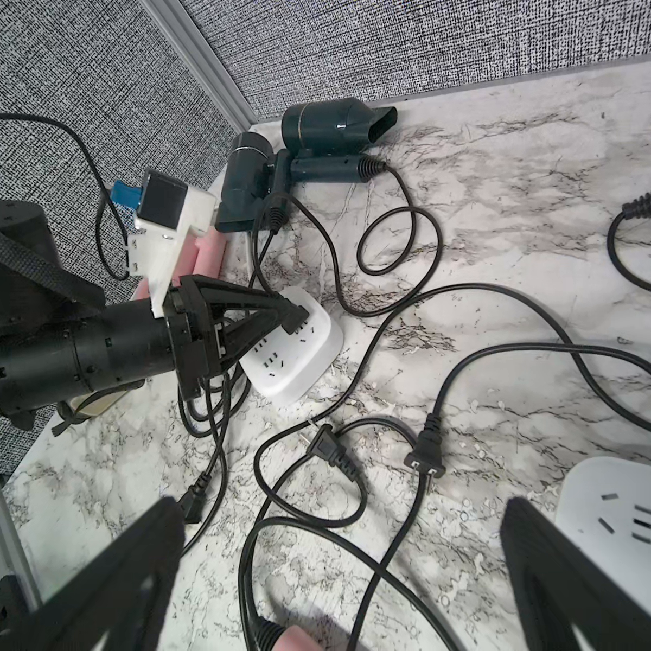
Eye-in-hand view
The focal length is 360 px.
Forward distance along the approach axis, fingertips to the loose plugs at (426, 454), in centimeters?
About 12.9 centimeters.
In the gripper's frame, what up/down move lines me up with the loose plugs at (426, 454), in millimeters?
Down by 111 millimeters.
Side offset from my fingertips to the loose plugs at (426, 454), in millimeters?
Right by 57 millimeters.
